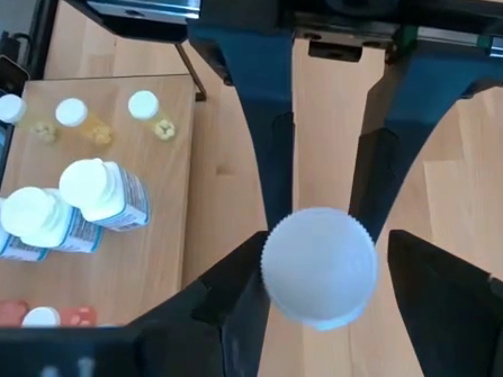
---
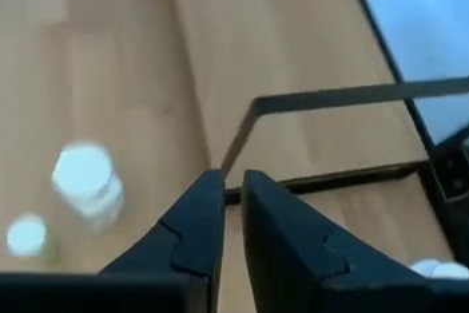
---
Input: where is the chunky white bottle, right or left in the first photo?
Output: Left
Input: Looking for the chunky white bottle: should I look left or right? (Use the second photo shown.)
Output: Left
